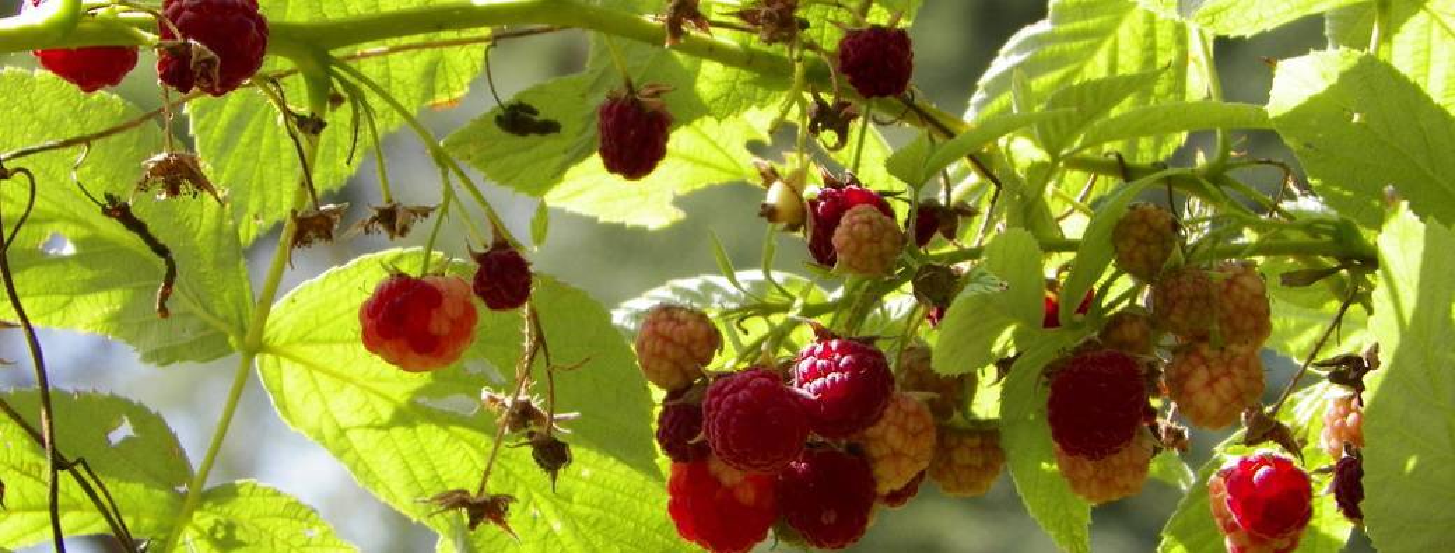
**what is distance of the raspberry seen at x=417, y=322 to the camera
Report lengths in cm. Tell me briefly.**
Looks like 44.1cm.

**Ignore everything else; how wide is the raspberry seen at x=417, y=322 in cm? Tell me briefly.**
Looks like 1.8cm.

